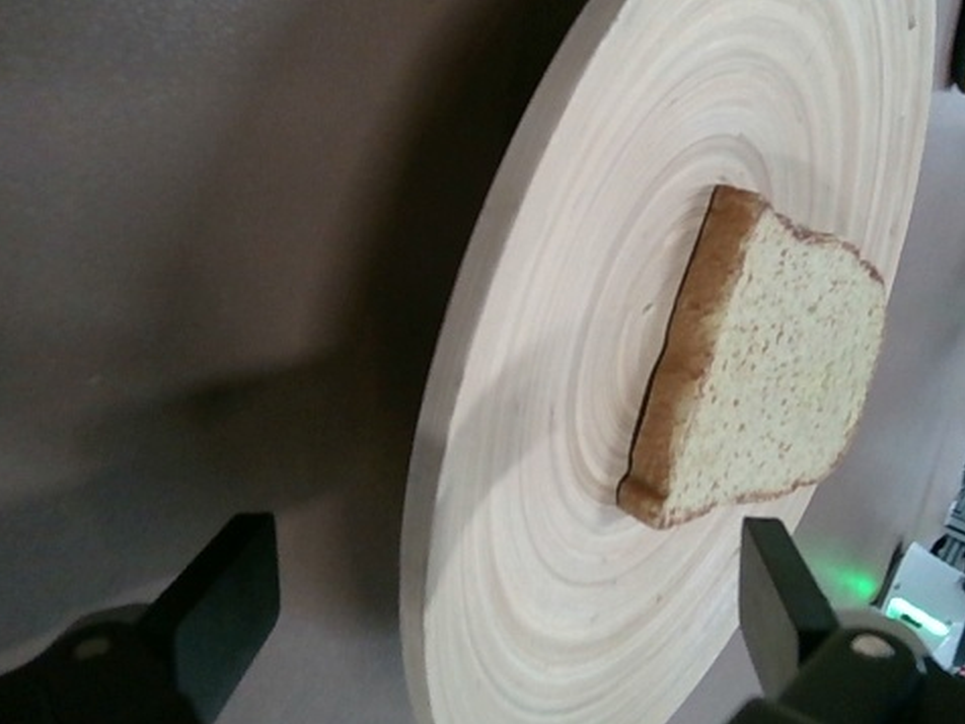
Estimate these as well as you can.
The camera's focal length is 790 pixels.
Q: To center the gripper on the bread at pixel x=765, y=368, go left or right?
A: right
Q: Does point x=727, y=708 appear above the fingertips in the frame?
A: no
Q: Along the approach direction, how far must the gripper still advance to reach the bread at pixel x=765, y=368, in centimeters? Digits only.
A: 13.5
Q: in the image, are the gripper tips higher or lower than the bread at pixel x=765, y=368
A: lower
